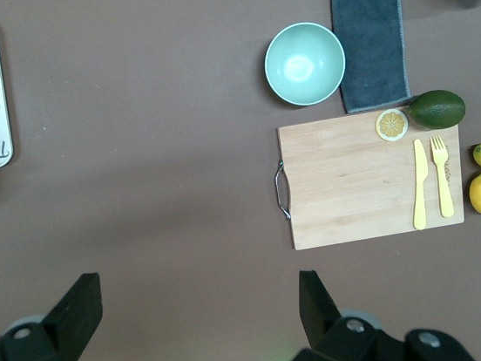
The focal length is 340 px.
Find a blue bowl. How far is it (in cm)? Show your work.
Position in the image: (305, 57)
Edges: (304, 23), (304, 105)
Apparent size = 105 - 23 = 82 px
Actual size: about 13.6 cm
Distance = focal length * actual size / apparent size = 340 * 13.6 / 82 = 56.4 cm
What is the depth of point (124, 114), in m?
0.61
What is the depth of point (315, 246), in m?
0.64
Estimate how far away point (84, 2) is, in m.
0.58
